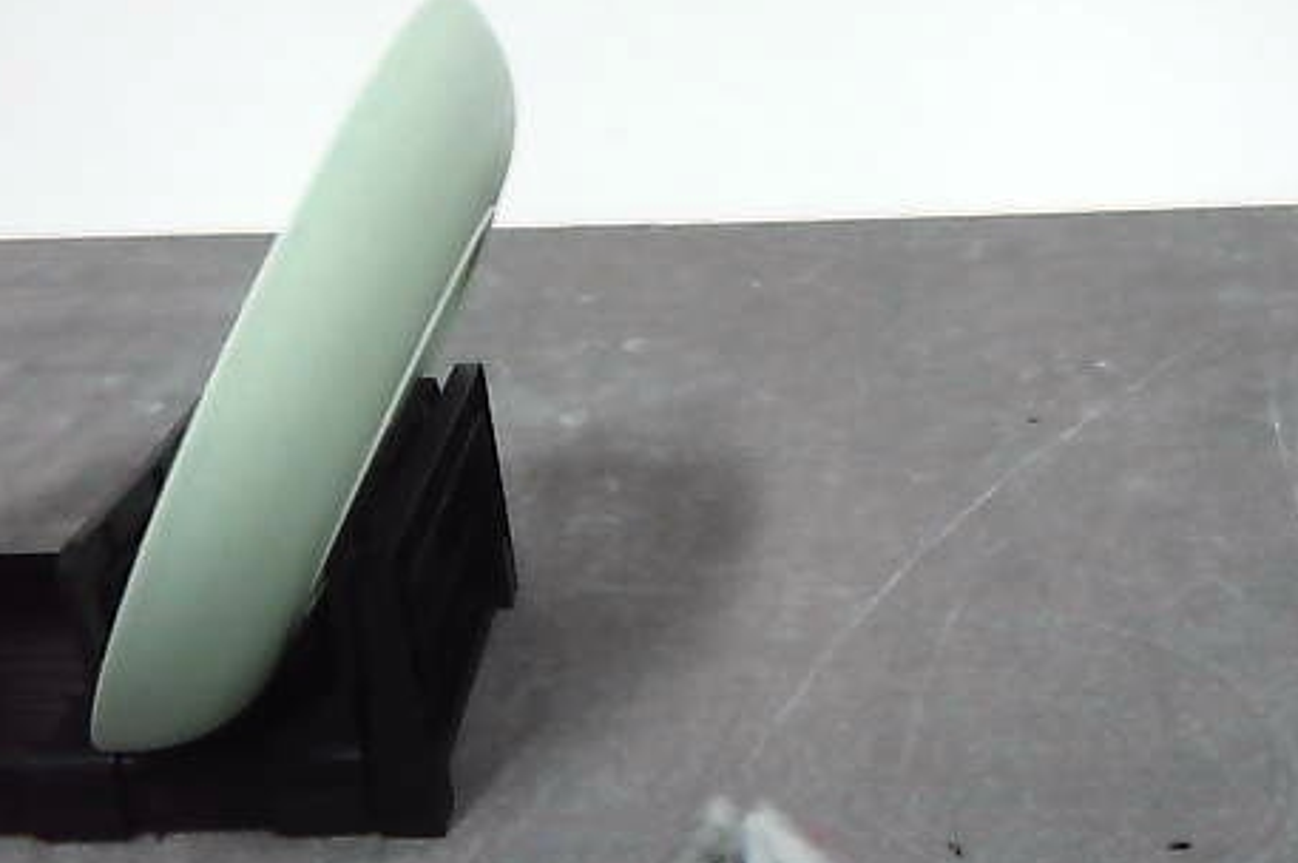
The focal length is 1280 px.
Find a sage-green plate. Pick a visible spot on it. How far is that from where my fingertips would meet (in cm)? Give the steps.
Where the fingertips would meet: at (740, 847), depth ≈ 13.4 cm
Sage-green plate: at (356, 290), depth ≈ 23.1 cm
Forward = object depth - fingertip depth = 23.1 - 13.4 = 9.7 cm
Right of the fingertips ≈ -6.9 cm
Down from the fingertips ≈ -8.2 cm
Distance = sqrt(forward^2 + right^2 + down^2) = sqrt(9.7^2 + (-6.9)^2 + (-8.2)^2) = 14.5 cm
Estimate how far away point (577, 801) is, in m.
0.324
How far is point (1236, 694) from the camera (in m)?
0.347
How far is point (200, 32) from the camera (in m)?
0.687
